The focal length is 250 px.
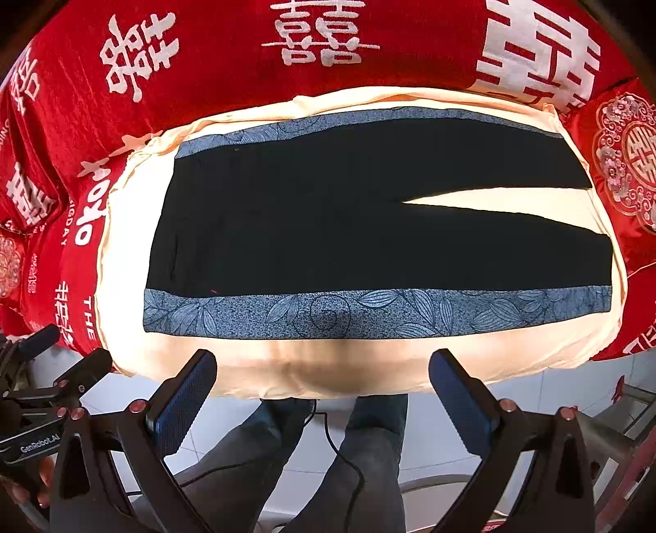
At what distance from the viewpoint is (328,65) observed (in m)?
0.324

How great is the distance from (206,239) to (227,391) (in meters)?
0.234

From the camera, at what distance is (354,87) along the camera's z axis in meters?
0.374

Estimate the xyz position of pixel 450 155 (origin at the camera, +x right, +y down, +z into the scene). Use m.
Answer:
(0.188, -0.174, 0.304)

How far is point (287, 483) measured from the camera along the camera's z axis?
84.4 cm

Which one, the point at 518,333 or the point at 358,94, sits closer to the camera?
the point at 518,333

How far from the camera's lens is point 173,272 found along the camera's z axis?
1.163 feet

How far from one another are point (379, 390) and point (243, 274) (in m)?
0.235

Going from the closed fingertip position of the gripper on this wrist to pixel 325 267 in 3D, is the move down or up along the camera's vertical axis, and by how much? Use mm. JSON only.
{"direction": "up", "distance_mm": 45}

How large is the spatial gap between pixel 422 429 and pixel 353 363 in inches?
30.54

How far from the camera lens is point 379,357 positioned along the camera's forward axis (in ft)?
0.945

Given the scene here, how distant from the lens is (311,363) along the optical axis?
30.1 centimetres

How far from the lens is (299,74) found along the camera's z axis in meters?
0.344

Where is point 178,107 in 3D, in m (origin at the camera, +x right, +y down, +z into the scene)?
(-0.303, -0.352, 0.377)

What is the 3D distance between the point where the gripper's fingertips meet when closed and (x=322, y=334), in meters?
0.173

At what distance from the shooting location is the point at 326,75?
1.143ft

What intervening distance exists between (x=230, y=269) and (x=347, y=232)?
16.7cm

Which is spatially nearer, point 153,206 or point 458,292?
point 458,292

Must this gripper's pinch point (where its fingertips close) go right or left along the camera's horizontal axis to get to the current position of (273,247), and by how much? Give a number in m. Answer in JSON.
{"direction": "left", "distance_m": 0.066}

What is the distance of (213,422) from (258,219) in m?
1.039

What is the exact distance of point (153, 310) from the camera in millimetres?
352

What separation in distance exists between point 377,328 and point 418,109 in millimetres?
350

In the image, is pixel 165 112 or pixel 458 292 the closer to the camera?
pixel 458 292

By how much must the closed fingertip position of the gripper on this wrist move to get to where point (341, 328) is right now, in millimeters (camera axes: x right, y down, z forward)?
(22, 28, 166)

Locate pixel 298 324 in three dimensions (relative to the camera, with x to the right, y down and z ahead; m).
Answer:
(-0.029, 0.062, 0.303)
